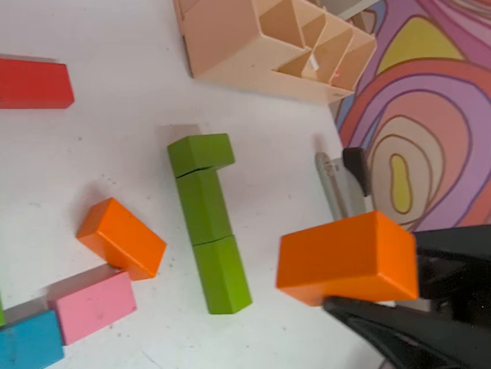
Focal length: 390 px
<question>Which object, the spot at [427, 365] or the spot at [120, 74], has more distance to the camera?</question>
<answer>The farther one is the spot at [120, 74].</answer>
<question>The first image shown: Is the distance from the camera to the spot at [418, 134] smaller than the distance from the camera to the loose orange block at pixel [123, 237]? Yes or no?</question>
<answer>no</answer>
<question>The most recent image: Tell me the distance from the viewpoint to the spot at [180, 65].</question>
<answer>Maybe 410 millimeters.</answer>
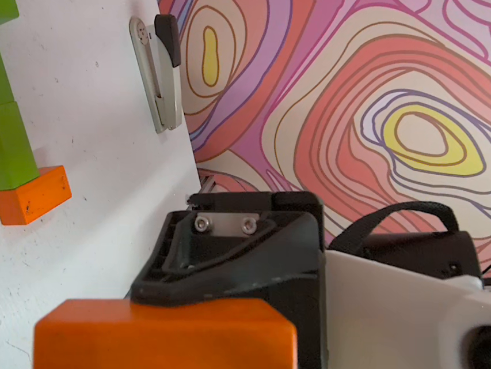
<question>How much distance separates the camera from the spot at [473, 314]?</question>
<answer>Depth: 153 millimeters.</answer>
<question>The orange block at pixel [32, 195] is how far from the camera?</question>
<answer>I'd estimate 288 millimeters.</answer>
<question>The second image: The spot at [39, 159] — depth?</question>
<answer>332 millimeters from the camera.</answer>
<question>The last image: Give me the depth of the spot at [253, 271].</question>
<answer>Maybe 135 millimeters.</answer>
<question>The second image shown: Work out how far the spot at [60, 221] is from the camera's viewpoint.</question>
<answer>I'd say 352 millimeters.</answer>
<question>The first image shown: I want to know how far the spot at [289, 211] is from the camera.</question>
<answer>Roughly 510 millimeters.</answer>
